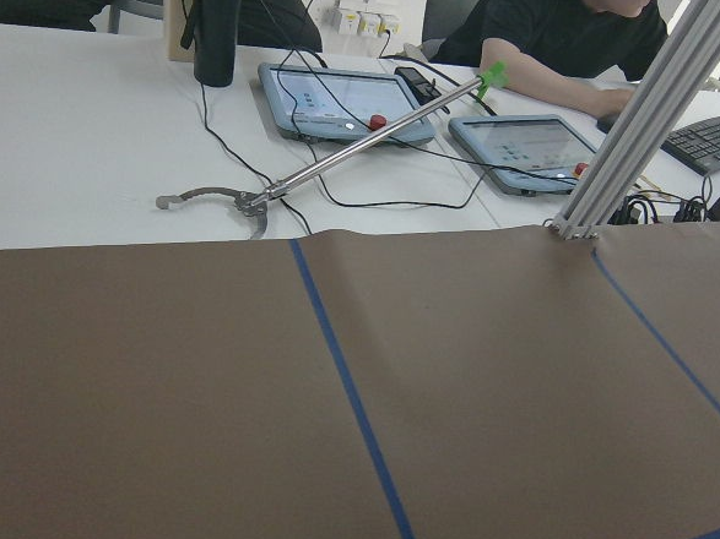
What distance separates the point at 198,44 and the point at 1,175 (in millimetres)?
409

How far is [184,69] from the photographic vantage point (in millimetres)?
1039

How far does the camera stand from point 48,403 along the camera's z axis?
42.8 centimetres

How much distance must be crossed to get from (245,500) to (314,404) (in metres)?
0.100

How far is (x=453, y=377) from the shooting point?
54.9cm

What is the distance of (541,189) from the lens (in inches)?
39.34

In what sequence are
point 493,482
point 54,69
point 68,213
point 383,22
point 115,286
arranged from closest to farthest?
point 493,482 < point 115,286 < point 68,213 < point 54,69 < point 383,22

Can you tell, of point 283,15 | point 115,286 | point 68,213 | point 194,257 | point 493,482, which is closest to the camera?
point 493,482

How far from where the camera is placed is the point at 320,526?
1.366 ft

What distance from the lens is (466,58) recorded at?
4.810 feet

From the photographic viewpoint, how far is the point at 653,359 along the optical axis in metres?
0.641

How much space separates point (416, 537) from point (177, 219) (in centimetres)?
50.7

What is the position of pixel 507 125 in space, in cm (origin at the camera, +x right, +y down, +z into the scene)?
(29.4, -28.8, 114.6)

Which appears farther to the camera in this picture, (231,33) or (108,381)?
(231,33)

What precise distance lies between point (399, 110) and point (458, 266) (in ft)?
1.654

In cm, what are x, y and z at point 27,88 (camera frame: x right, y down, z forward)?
(-51.3, -27.9, 87.2)

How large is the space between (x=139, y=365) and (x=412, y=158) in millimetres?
674

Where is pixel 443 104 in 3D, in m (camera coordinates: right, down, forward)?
(0.155, -0.308, 1.067)

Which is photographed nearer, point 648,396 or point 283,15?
point 648,396

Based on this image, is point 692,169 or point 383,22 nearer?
point 692,169

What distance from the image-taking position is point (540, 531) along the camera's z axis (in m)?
0.458

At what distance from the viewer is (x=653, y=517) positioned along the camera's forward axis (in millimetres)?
493

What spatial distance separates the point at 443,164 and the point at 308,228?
0.341 m
